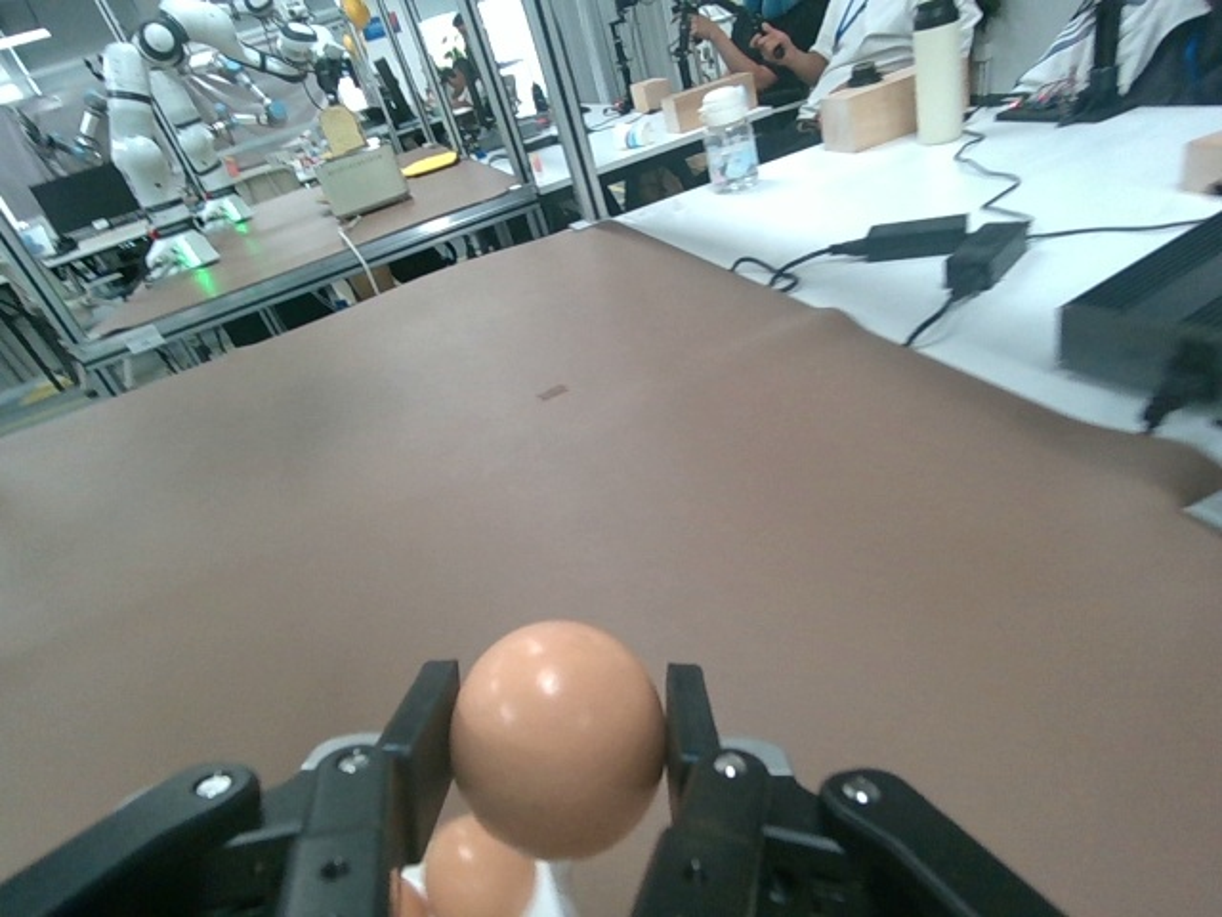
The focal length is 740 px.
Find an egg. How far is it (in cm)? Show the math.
Position in the image: (558, 726)
Edge pixels: (557, 621), (557, 858)
Size in pixels = 858 - 621 = 237 px
Physical size ≈ 4.3 cm
Depth = focal length × physical size / size in pixels = 740 × 4.3 / 237 = 13.4 cm
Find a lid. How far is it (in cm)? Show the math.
Position in the image: (722, 106)
Edge pixels: (699, 111), (747, 101)
Size in pixels = √((747 - 699)² + (111 - 101)²) = 49 px
Physical size ≈ 8.0 cm
Depth = focal length × physical size / size in pixels = 740 × 8.0 / 49 = 120.8 cm
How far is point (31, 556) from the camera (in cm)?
76.0
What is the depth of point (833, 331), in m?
0.70
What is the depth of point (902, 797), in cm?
10.9
